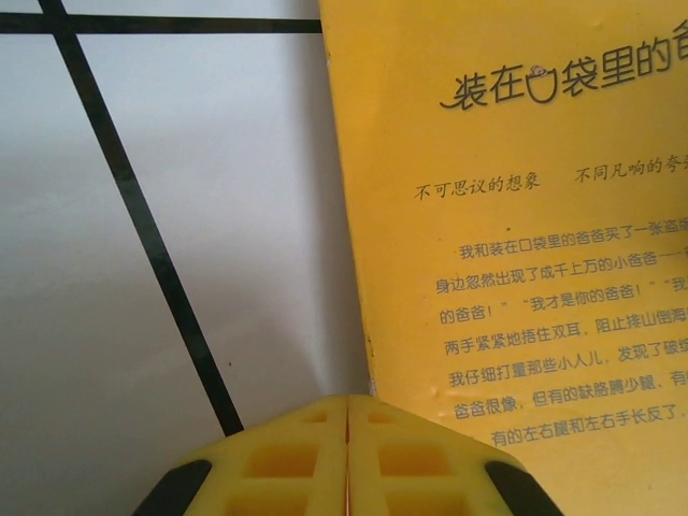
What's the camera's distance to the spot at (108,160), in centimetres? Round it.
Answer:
8cm
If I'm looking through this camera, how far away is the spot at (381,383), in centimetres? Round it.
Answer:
10cm
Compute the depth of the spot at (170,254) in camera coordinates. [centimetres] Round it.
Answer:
8cm
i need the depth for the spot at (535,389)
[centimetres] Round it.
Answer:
10cm
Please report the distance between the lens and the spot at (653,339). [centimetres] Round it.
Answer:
10cm
